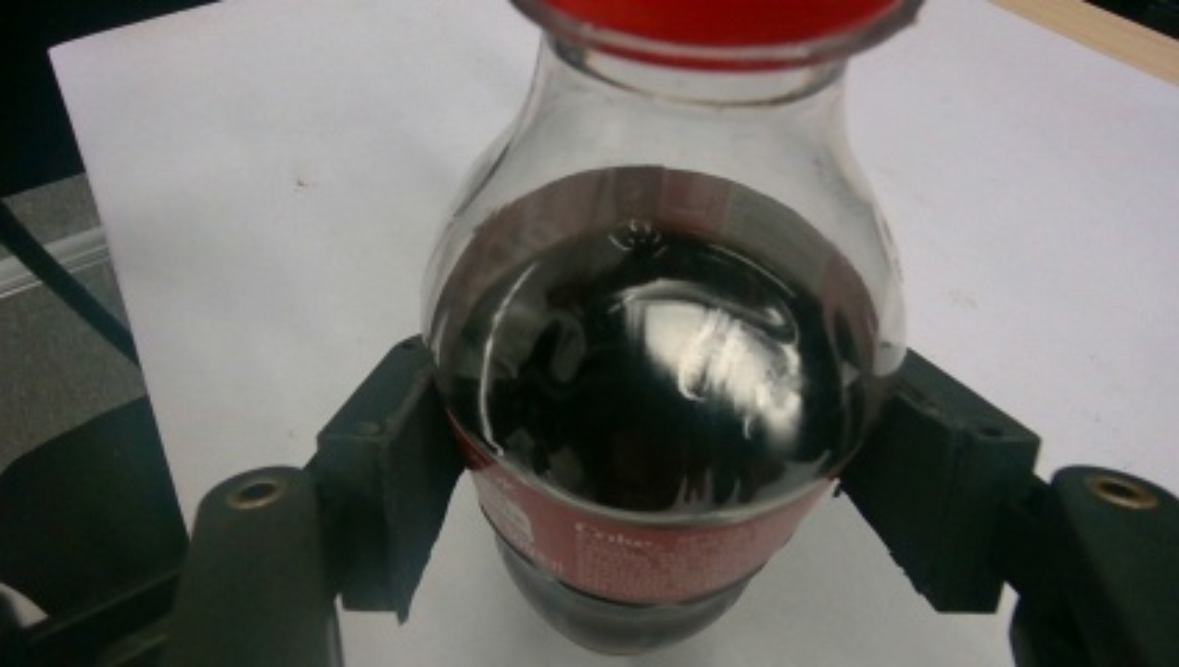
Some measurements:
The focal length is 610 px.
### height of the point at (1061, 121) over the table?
0 centimeters

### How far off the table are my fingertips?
9 centimeters

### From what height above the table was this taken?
19 centimeters

